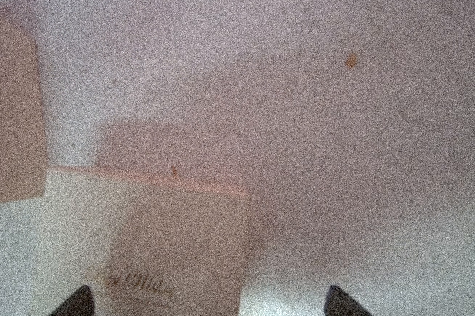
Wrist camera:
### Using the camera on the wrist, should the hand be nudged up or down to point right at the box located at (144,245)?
Up.

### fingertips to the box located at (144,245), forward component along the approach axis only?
About 0.014 m.

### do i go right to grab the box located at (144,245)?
No.

